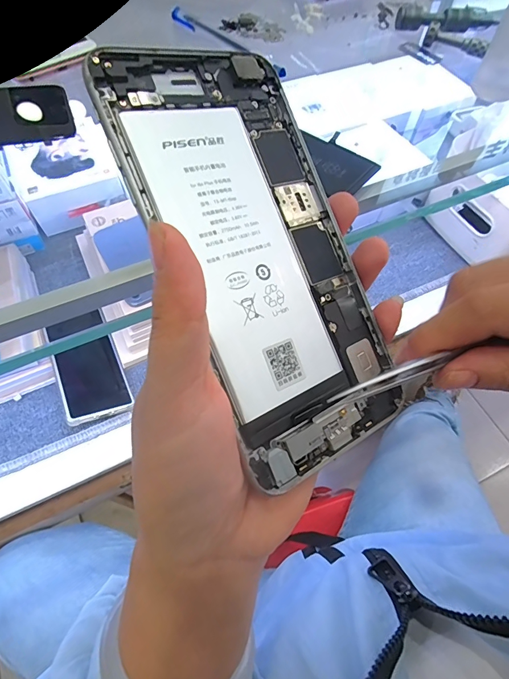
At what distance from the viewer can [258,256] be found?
0.137 meters

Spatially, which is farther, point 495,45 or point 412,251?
point 412,251

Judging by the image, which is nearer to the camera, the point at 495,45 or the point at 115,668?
the point at 115,668

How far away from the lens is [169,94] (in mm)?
134

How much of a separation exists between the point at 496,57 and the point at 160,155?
0.984ft

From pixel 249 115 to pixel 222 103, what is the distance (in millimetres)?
12

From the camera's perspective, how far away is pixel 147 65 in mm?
128

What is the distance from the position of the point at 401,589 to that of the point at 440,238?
1.789 feet

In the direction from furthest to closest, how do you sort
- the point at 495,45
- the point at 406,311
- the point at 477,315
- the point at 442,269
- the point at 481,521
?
the point at 406,311, the point at 442,269, the point at 481,521, the point at 495,45, the point at 477,315

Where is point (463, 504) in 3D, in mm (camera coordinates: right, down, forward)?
(272, 216, 483)

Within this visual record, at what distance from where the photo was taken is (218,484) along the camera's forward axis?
0.359 feet

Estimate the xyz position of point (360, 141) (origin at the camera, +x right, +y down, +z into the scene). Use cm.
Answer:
(18.2, -33.9, 63.4)

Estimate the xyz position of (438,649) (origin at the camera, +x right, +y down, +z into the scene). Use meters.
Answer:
(0.086, 0.145, 0.173)

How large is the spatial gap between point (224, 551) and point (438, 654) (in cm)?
13.1

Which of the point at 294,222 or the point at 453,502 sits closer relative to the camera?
the point at 294,222

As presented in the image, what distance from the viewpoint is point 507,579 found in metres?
0.195

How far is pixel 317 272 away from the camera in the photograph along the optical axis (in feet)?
0.487

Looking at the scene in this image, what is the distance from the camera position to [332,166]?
0.248 metres

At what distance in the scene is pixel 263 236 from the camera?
5.49 inches

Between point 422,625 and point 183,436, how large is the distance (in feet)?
0.594

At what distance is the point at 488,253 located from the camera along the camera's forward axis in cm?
52.9

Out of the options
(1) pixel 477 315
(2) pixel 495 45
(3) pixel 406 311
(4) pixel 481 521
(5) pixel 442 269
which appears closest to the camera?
(1) pixel 477 315
